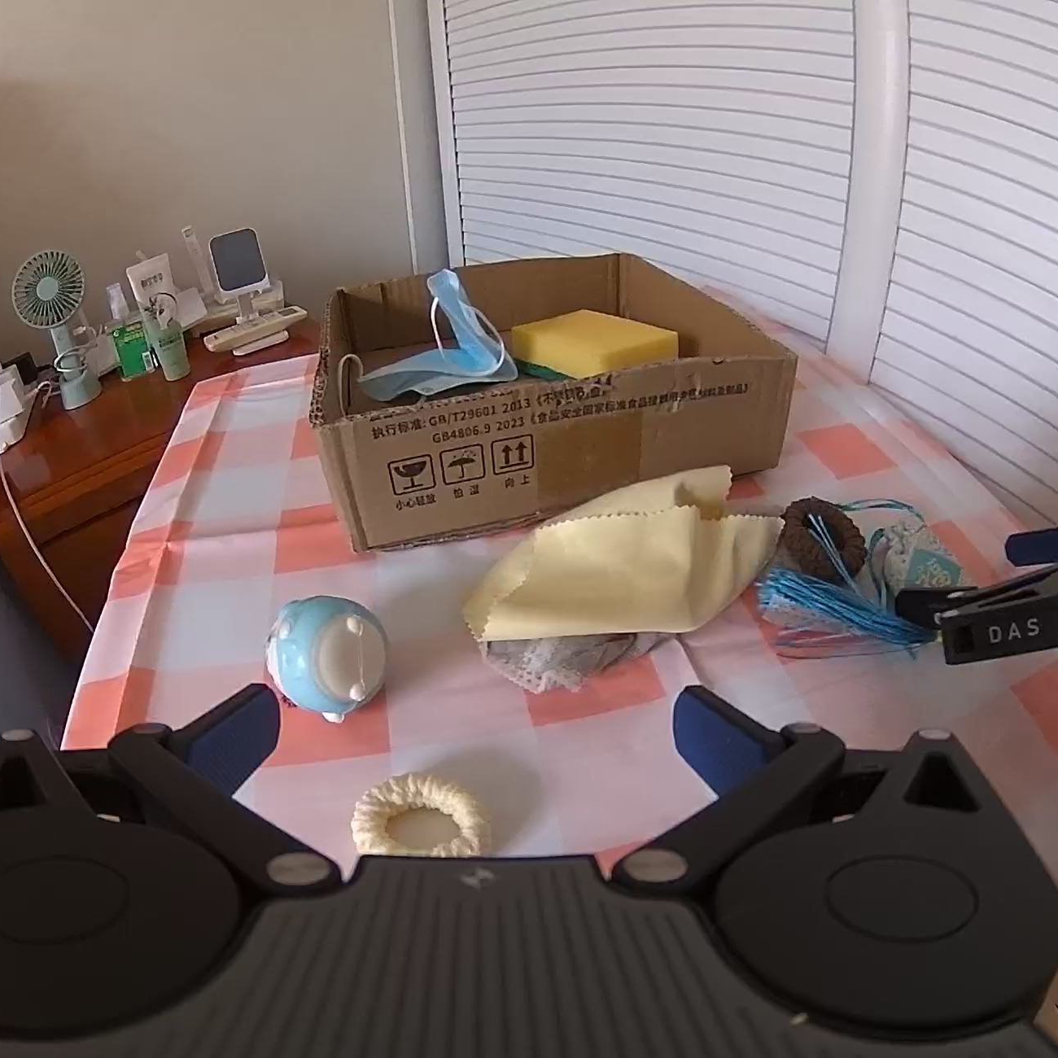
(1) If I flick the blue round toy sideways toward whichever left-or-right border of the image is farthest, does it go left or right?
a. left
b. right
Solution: b
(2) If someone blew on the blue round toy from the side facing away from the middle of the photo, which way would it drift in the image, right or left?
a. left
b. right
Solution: b
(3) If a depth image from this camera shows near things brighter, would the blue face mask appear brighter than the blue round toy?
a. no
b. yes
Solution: a
